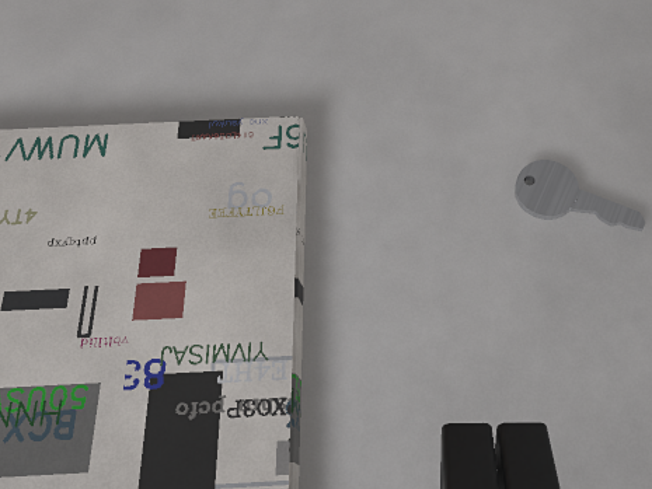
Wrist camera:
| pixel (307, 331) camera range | 24 cm |
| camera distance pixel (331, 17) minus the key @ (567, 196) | 5 cm |
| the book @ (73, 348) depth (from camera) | 24 cm |
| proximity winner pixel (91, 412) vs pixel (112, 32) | pixel (91, 412) |
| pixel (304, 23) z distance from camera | 29 cm |
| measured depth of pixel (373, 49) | 28 cm |
